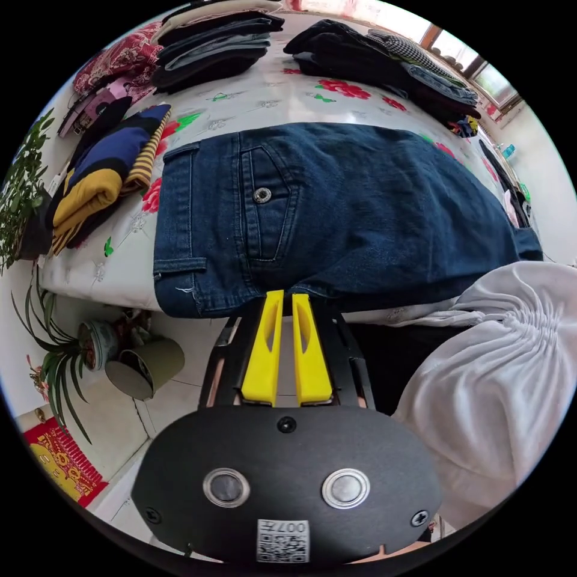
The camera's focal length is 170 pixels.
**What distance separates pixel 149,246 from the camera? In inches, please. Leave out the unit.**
6.9

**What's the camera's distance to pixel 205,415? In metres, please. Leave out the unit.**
0.045

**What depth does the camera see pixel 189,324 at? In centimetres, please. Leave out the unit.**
92.9

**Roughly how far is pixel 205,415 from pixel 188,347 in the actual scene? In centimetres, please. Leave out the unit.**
111.9

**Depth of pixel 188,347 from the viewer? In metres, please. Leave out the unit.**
0.920

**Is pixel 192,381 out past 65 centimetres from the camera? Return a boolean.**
True

